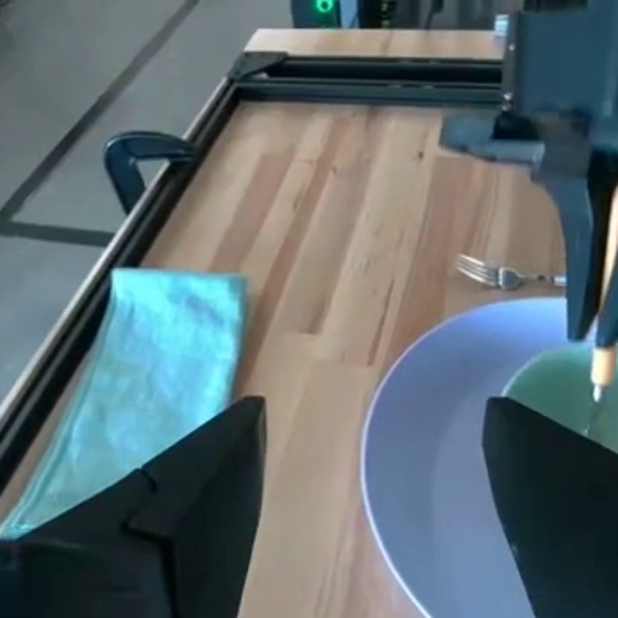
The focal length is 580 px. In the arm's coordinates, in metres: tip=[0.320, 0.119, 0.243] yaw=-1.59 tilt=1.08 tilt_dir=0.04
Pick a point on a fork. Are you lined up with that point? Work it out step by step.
Fork: pixel (492, 275)
Spot straight below the gripper: below the picture
Gap right in the picture ≈ 0.091 m
Gap up in the picture ≈ 0.286 m
Picture right, in the arm's axes = (cos(yaw), sin(yaw)) = (cos(-1.59), sin(-1.59)) = (-0.019, -1.000)
Picture up, in the arm's axes = (-sin(yaw), cos(yaw)) = (1.000, -0.019)
Move = gap right × picture right + gap up × picture up = 0.091 × (-0.019, -1.000) + 0.286 × (1.000, -0.019) = (0.284, -0.096) m
New position = tip + move = (0.320, 0.119) + (0.284, -0.096) = (0.604, 0.023) m
Distance to move = √(0.284² + (-0.096)²) = 0.300 m
Lined up (within 0.02 m)? 0.300 ≥ 0.02, so no
